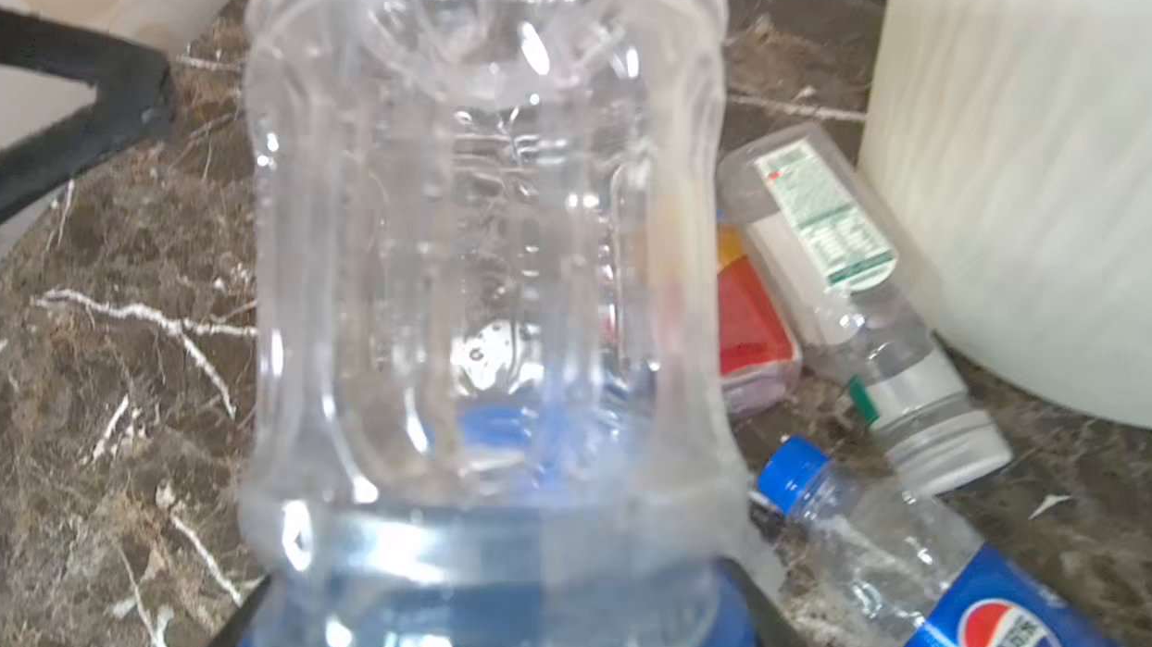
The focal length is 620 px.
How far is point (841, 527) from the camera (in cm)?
24.2
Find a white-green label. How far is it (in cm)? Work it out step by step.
Position in the image: (845, 243)
Opposite edges: (786, 146), (872, 286)
Span in the image = √((872 - 786)² + (286 - 146)²) = 164 px
Physical span ≈ 7.5 cm
Depth = focal length × physical span / span in the image = 620 × 7.5 / 164 = 28.4 cm
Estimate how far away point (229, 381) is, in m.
0.401
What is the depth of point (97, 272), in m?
0.486
